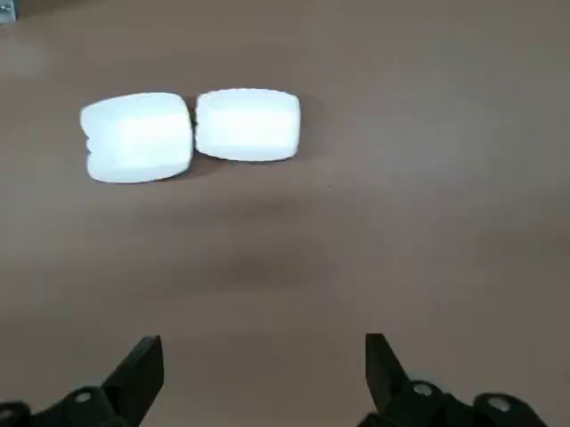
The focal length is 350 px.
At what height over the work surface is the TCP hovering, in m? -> 0.325 m
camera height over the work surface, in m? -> 0.472 m
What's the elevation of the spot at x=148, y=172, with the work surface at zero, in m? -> 0.034 m
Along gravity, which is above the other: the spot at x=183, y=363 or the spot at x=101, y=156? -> the spot at x=101, y=156
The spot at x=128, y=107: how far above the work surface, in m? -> 0.039 m
